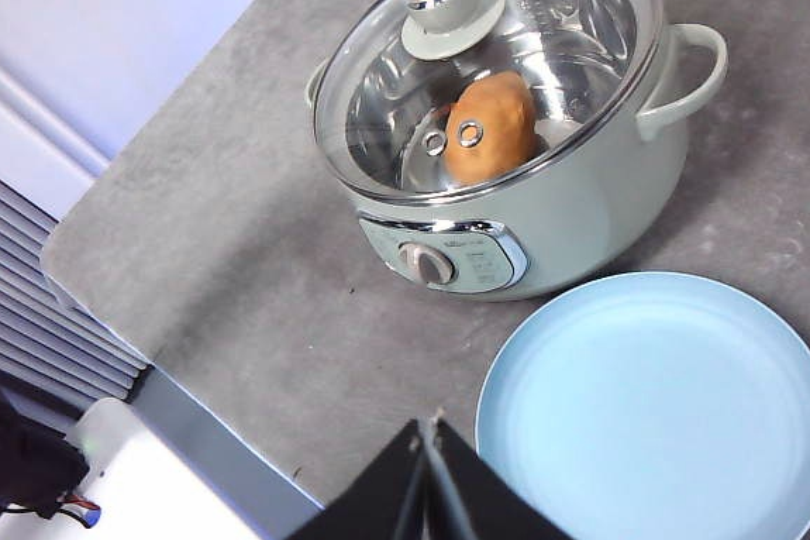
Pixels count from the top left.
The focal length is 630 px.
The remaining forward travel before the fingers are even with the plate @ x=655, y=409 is 0.23 meters.
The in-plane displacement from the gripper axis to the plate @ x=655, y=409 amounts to 0.14 meters right and 0.13 meters down.
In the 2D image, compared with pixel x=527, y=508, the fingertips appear higher.
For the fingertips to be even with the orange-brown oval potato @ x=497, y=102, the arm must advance 0.34 meters.
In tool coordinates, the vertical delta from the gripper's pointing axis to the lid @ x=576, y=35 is 0.09 meters up.
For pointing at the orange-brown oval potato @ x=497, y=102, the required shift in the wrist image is up.
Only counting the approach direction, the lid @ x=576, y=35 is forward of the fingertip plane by 0.40 meters.
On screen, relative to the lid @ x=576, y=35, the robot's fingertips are lower.
